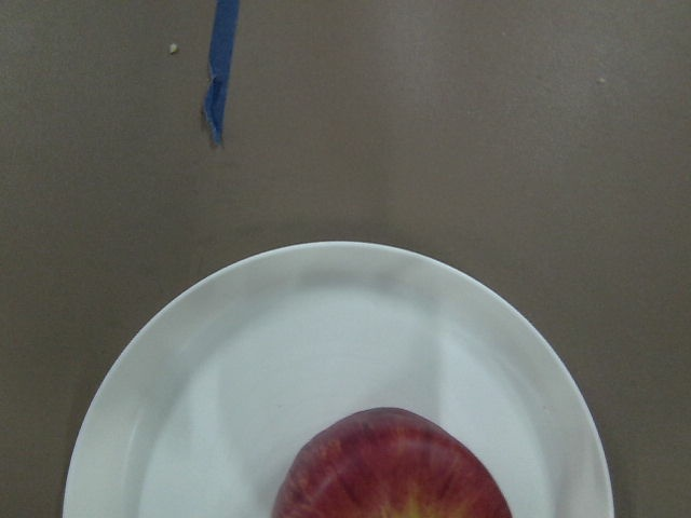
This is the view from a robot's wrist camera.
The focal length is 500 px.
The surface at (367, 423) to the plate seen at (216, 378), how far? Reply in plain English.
The surface at (367, 423) and the plate seen at (216, 378) sit about 68 millimeters from each other.
